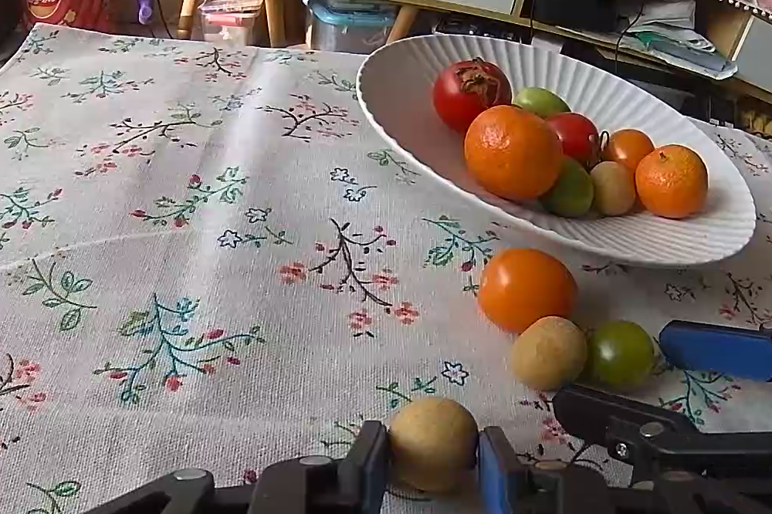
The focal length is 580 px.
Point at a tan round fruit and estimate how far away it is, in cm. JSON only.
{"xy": [434, 454], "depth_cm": 14.5}
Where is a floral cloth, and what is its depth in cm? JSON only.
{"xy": [140, 240], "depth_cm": 20.6}
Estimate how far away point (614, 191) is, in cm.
26.1
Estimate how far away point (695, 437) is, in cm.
13.7
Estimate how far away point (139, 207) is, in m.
0.219
